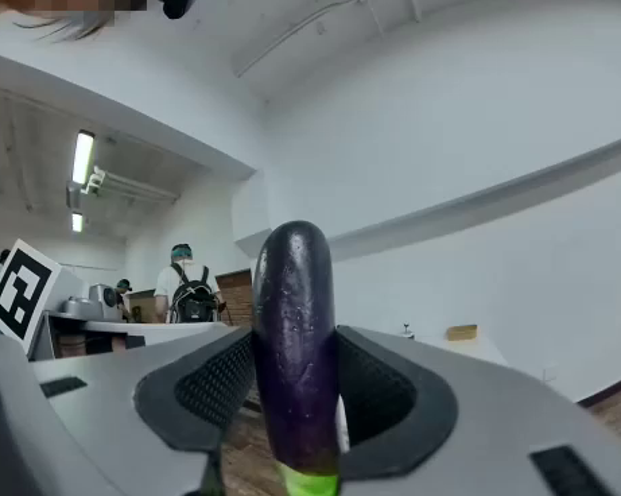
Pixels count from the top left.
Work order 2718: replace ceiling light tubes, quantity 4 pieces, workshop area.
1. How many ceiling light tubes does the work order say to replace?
4 pieces
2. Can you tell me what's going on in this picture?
A gripper holds an eggplant upright in a white-walled room, while a person wearing a black backpack stands in the background near a counter.
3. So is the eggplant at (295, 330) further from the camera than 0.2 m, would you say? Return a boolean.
false
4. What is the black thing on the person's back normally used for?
Carrying belongings
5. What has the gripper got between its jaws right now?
It is holding a dark purple eggplant.
